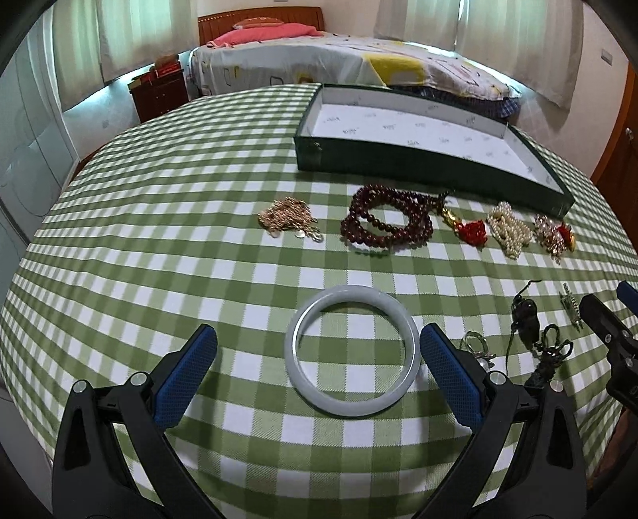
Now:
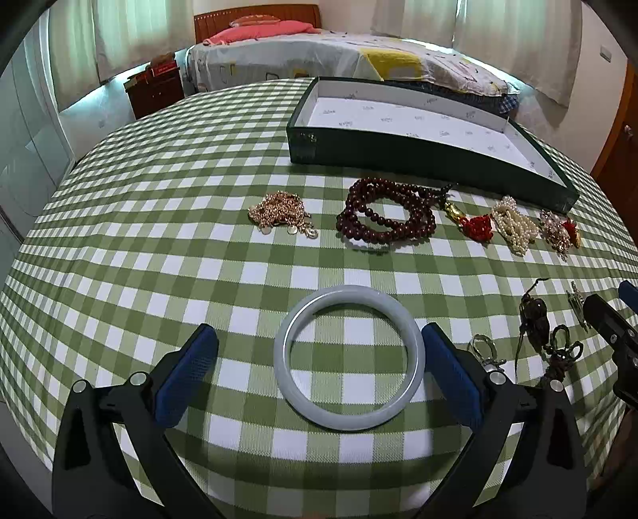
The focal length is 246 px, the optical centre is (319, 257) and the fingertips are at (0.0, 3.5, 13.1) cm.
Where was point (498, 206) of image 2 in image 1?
[493, 212]
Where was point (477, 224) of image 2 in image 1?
[472, 229]
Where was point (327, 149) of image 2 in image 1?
[332, 158]
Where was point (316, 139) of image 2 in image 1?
[322, 148]
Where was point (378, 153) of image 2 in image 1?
[380, 162]
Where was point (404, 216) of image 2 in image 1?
[403, 222]
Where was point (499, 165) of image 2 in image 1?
[495, 172]
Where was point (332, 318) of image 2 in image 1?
[336, 315]
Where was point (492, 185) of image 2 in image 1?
[488, 191]
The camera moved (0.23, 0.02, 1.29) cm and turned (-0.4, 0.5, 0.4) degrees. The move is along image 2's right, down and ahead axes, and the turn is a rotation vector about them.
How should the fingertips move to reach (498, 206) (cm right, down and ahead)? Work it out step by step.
Same point in image 1: (493, 212)
Lens distortion: too large to triangulate
Depth ≈ 16.1 cm
Right of the camera ≈ 14.9 cm
Down from the camera ≈ -4.2 cm
Offset = (right, down, depth) - fingertips = (14.9, -4.2, 16.1) - (0.0, 3.5, 13.1) = (14.9, -7.7, 3.0) cm
Would closing now pinch that exact spot? no
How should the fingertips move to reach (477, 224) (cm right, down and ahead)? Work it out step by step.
Same point in image 1: (472, 229)
Lens distortion: too large to triangulate
Depth ≈ 14.5 cm
Right of the camera ≈ 11.0 cm
Down from the camera ≈ -2.3 cm
Offset = (right, down, depth) - fingertips = (11.0, -2.3, 14.5) - (0.0, 3.5, 13.1) = (11.0, -5.8, 1.4) cm
Would closing now pinch that exact spot? no
